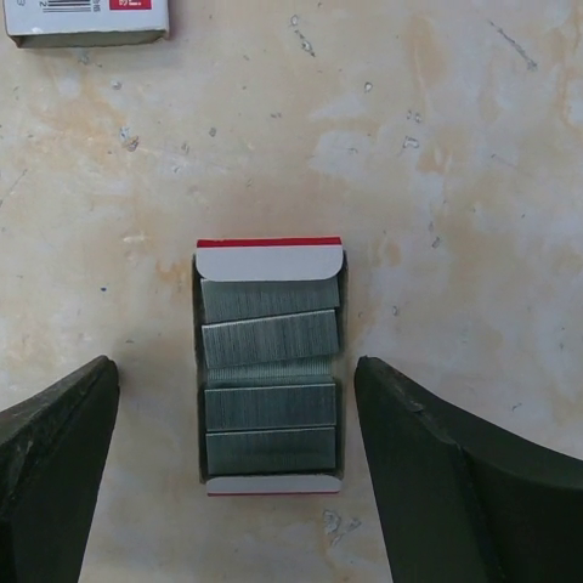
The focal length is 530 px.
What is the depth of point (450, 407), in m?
0.103
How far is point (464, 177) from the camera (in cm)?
14.5
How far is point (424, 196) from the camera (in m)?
0.145
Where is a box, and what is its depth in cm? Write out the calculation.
Location: (114, 23)
Edge pixels: (6, 23), (168, 23)
Size in pixels = 168 − 6 = 162 px
True size ≈ 3.9 cm
Distance from the camera = focal length × true size / size in pixels = 530 × 3.9 / 162 = 12.8 cm
